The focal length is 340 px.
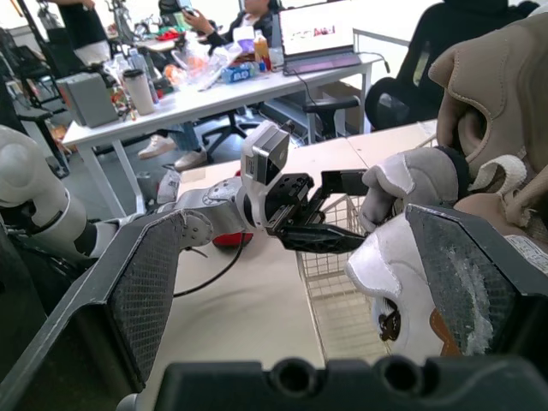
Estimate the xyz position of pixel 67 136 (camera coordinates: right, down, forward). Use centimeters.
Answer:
(-77.2, -25.1, 123.5)

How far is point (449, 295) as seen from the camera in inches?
3.22

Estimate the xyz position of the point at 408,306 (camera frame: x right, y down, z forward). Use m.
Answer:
(0.068, 0.051, 0.166)

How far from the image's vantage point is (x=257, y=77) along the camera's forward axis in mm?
1518

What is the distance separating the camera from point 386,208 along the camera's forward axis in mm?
252

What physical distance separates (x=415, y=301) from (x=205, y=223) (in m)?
0.244

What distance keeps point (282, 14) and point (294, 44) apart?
0.442 ft

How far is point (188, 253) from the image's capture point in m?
0.529

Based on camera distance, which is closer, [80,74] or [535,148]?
[535,148]

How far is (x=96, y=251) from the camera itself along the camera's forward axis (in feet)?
1.289

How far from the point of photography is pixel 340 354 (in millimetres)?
366

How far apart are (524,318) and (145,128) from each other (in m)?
1.358

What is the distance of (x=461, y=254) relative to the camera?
7.6cm

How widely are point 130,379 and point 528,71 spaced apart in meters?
0.244

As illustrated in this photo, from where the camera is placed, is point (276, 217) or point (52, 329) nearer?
point (52, 329)

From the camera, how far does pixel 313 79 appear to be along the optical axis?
141.2cm

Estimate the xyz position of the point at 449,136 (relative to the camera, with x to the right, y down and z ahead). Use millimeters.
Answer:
(138, -53, 260)

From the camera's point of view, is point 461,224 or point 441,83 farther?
point 441,83

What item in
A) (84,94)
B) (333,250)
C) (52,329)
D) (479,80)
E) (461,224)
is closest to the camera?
(52,329)

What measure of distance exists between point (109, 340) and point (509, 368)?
0.067m

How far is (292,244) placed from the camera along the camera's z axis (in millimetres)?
335

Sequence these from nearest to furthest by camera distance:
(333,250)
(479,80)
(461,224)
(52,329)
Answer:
(52,329) → (461,224) → (479,80) → (333,250)

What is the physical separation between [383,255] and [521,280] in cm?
11.3
